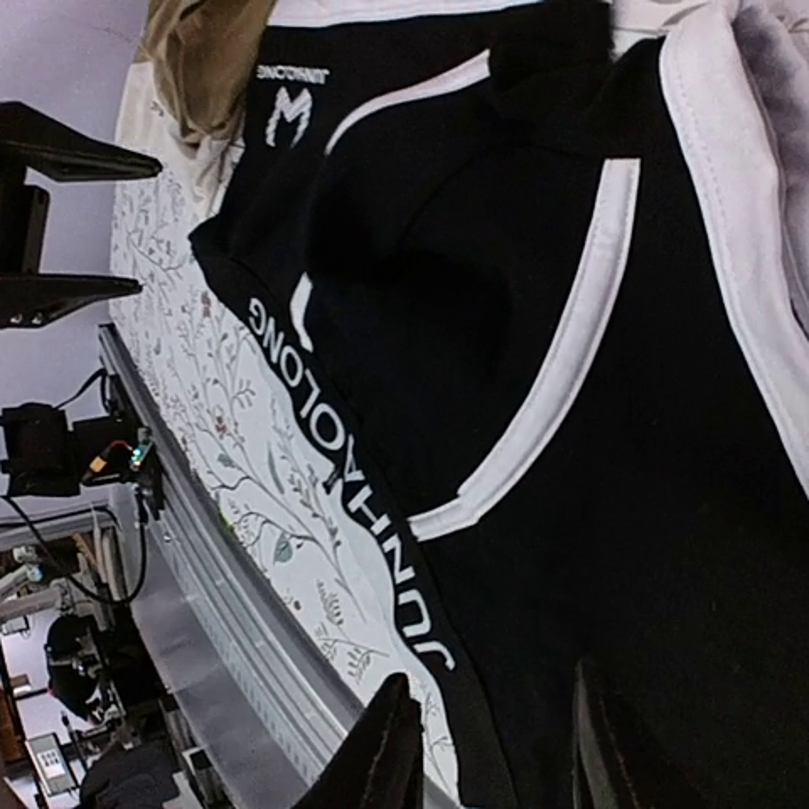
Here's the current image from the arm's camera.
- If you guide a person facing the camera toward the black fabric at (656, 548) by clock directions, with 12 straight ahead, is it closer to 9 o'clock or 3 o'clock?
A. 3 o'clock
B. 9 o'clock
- B
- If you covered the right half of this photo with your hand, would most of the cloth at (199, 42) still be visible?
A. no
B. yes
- B
